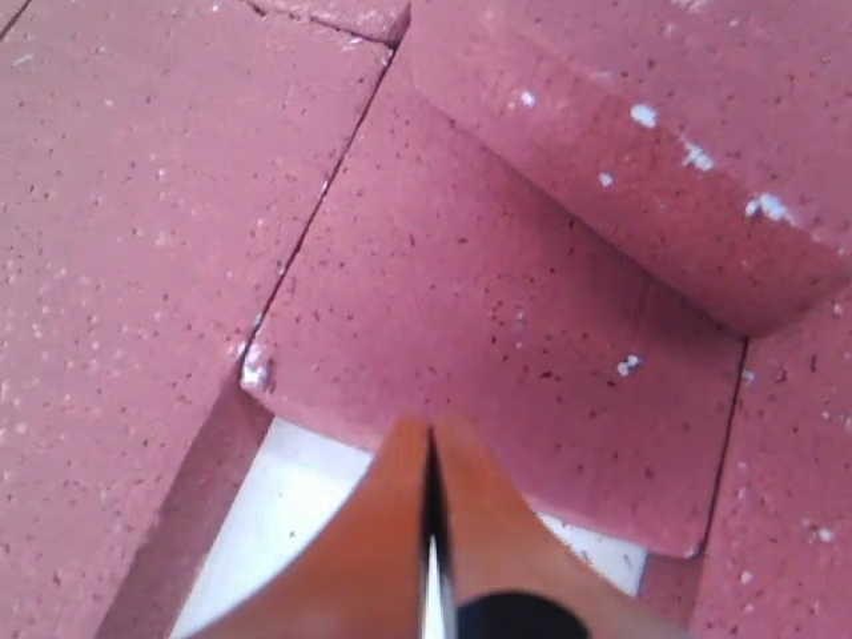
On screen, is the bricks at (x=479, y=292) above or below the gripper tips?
Above
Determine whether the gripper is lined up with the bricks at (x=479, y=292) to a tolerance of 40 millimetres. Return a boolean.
True
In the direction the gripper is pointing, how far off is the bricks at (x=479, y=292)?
6.2 centimetres
